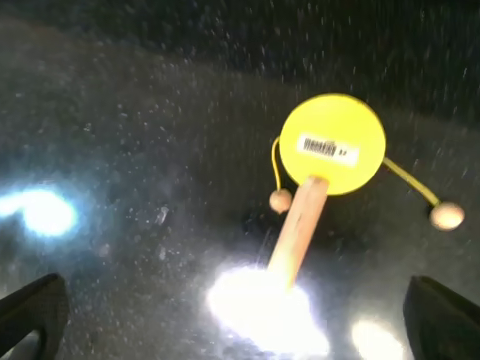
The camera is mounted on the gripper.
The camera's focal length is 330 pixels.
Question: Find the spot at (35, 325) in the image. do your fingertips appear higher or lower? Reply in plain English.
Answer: In the image, the fingertips appear higher than the spot at (35, 325).

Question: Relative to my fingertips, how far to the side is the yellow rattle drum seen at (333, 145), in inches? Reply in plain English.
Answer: Taken left-right from the claw, the yellow rattle drum seen at (333, 145) is located 2.2 inches right.

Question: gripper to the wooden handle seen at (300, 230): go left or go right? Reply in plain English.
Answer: To center on the wooden handle seen at (300, 230), the arm must translate right.

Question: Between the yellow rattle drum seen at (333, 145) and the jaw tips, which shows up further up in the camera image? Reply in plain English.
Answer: The yellow rattle drum seen at (333, 145) is further up in the camera image.

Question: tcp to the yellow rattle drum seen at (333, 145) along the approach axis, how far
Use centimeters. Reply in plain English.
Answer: The along-axis distance from the fingertips to the yellow rattle drum seen at (333, 145) works out to 7.5 centimeters.

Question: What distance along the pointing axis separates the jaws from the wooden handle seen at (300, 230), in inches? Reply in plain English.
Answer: The axial distance from the jaws to the wooden handle seen at (300, 230) is 2.1 inches.

